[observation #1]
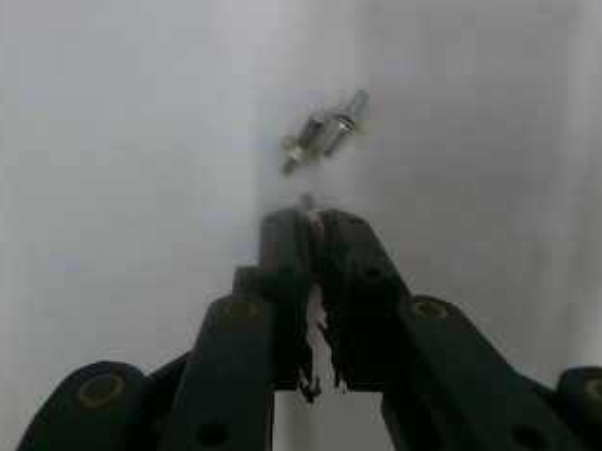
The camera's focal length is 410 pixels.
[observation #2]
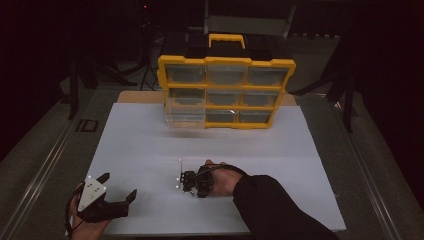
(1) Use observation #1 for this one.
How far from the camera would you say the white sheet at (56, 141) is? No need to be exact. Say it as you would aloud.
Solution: ten centimetres
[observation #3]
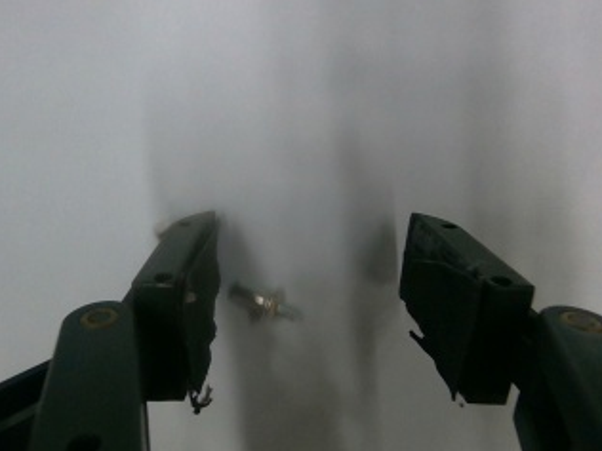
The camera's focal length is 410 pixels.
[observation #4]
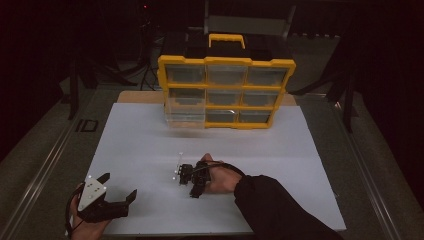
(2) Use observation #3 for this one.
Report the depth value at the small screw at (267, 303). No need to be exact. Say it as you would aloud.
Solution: eleven centimetres
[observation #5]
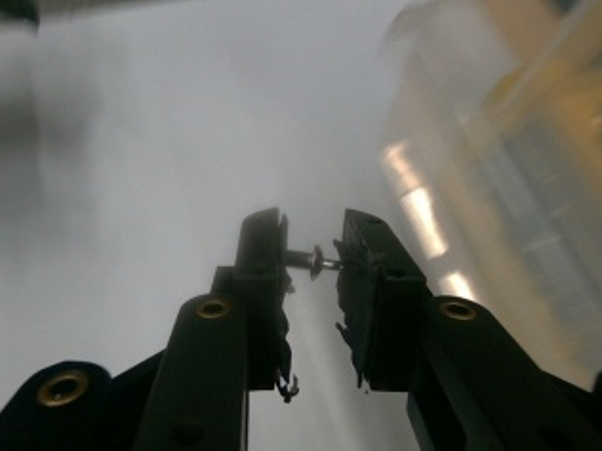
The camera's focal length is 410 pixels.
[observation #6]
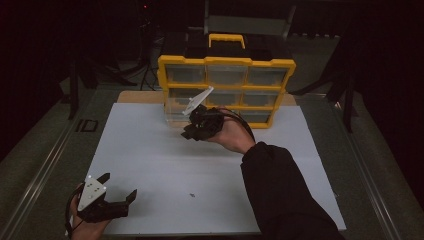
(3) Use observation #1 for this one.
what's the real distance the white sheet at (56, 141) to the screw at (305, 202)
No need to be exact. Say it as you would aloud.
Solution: seven centimetres
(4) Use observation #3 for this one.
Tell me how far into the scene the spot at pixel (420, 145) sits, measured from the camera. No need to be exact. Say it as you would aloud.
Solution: eleven centimetres
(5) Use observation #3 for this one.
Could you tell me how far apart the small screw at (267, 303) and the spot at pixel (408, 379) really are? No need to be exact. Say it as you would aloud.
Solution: five centimetres
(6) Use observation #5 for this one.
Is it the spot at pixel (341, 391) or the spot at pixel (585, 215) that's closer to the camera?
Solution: the spot at pixel (585, 215)
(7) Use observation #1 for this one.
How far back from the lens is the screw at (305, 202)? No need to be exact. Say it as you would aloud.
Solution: eleven centimetres
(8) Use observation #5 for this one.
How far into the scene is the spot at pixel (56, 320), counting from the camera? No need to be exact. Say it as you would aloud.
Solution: twenty-six centimetres
